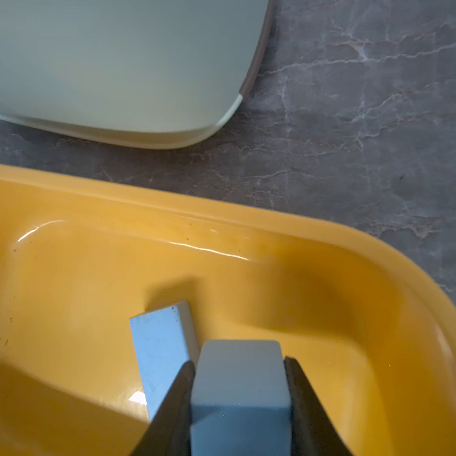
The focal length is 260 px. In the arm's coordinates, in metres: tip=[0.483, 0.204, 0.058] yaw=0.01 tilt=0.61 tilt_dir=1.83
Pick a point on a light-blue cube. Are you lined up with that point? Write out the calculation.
Light-blue cube: at (238, 395)
Where the gripper would land if it went straight down: (239, 372)
Error right in the image ≈ 0.003 m
Error up in the image ≈ 0.002 m
Image right, in the arm's axes = (cos(yaw), sin(yaw)) = (cos(0.01), sin(0.01)) = (1.000, 0.010)
Image up, in the arm's axes = (-sin(yaw), cos(yaw)) = (-0.010, 1.000)
Move = error right × image right + error up × image up = 0.003 × (1.000, 0.010) + 0.002 × (-0.010, 1.000) = (0.003, 0.002) m
Goal = tip + move = (0.483, 0.204) + (0.003, 0.002) = (0.486, 0.206) m
Length of the move = √(0.003² + 0.002²) = 0.004 m
Lined up (within 0.02 m)? 0.004 < 0.02, so yes
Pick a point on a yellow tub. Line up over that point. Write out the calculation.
Yellow tub: at (157, 201)
Where the gripper would land if it went straight down: (239, 372)
Error right in the image ≈ -0.023 m
Error up in the image ≈ 0.056 m
Image right, in the arm's axes = (cos(yaw), sin(yaw)) = (cos(0.01), sin(0.01)) = (1.000, 0.010)
Image up, in the arm's axes = (-sin(yaw), cos(yaw)) = (-0.010, 1.000)
Move = error right × image right + error up × image up = -0.023 × (1.000, 0.010) + 0.056 × (-0.010, 1.000) = (-0.024, 0.056) m
Goal = tip + move = (0.483, 0.204) + (-0.024, 0.056) = (0.459, 0.260) m
Length of the move = √((-0.024)² + 0.056²) = 0.061 m
Lined up before the move (within 0.02 m)? 0.061 ≥ 0.02, so no
